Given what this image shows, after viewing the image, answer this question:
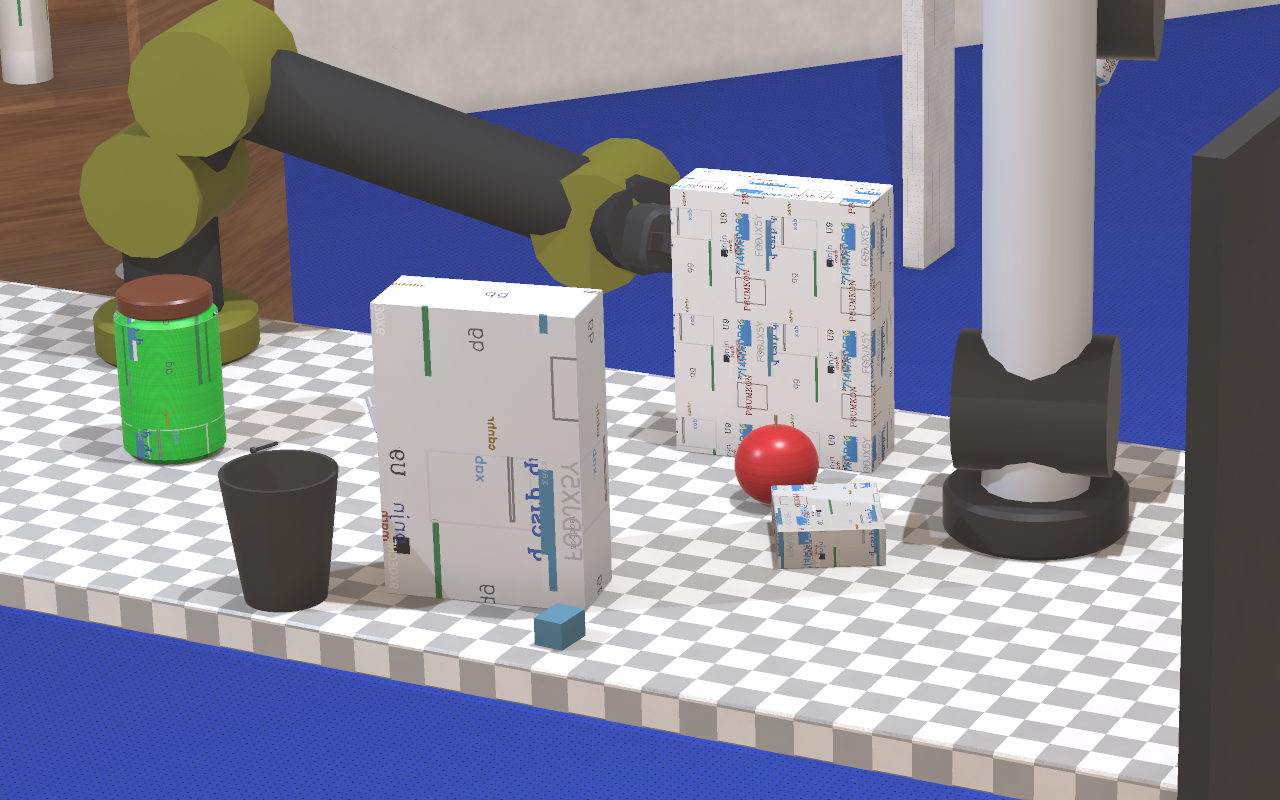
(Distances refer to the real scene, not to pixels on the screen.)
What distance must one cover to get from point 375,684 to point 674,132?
2.299 m

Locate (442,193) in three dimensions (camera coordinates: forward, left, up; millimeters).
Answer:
(3122, 164, 172)

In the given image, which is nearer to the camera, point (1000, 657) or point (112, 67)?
point (1000, 657)

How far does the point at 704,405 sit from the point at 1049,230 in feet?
1.226

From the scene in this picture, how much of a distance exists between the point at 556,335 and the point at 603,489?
0.138 metres

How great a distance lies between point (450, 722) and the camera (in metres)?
4.155

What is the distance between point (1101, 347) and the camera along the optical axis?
2.656 metres

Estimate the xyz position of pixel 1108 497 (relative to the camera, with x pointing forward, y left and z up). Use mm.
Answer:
(2684, -335, -70)

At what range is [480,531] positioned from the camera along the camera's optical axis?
2605 millimetres

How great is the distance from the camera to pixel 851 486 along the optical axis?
2734 mm

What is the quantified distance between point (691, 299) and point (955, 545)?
301 mm

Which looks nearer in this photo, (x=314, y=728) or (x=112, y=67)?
(x=314, y=728)

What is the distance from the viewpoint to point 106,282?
468.1cm

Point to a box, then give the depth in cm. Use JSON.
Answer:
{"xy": [492, 441], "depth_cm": 257.8}

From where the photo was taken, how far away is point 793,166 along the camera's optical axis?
20.268 feet

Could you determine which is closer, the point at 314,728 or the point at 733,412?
the point at 733,412

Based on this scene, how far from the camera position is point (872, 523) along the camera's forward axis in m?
2.665

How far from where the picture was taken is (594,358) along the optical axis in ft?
8.456
